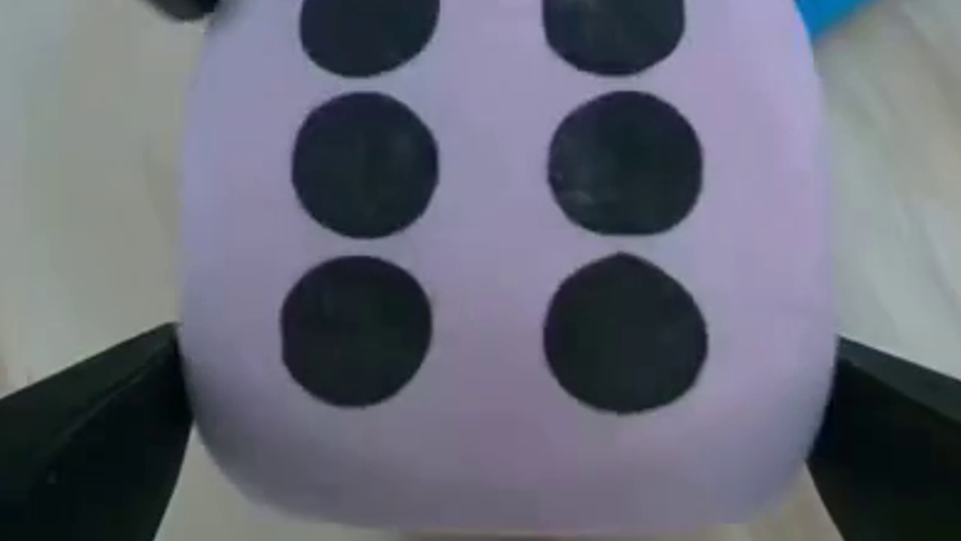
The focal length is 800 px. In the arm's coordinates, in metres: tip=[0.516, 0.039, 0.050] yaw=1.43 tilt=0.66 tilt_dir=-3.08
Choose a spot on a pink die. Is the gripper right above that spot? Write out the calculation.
Pink die: at (509, 303)
Going straight down, the gripper lands at: (503, 359)
Gap right in the image ≈ 0.003 m
Gap up in the image ≈ 0.003 m
Image right, in the arm's axes = (cos(yaw), sin(yaw)) = (cos(1.43), sin(1.43)) = (0.140, 0.990)
Image up, in the arm's axes = (-sin(yaw), cos(yaw)) = (-0.990, 0.140)
Move = gap right * image right + gap up * image up = 0.003 * (0.140, 0.990) + 0.003 * (-0.990, 0.140) = (-0.003, 0.003) m
New position = tip + move = (0.516, 0.039) + (-0.003, 0.003) = (0.513, 0.042) m
Length of the move = sqrt((-0.003)^2 + 0.003^2) = 0.004 m
Lined up (within 0.02 m)? 0.004 < 0.02, so yes
